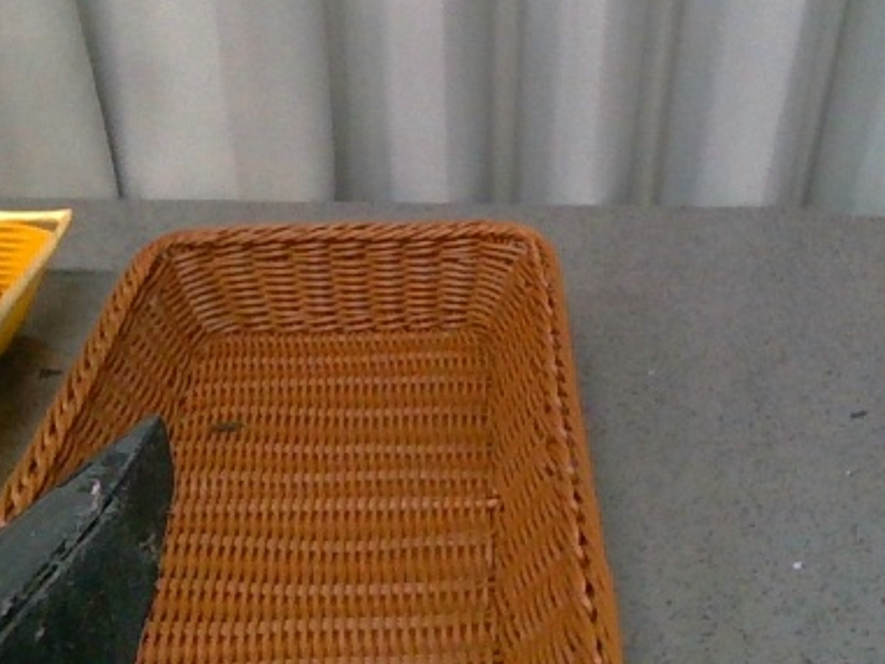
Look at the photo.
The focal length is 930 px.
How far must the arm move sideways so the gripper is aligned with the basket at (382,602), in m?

left: 0.041 metres

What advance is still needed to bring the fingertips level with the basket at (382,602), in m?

0.185 metres

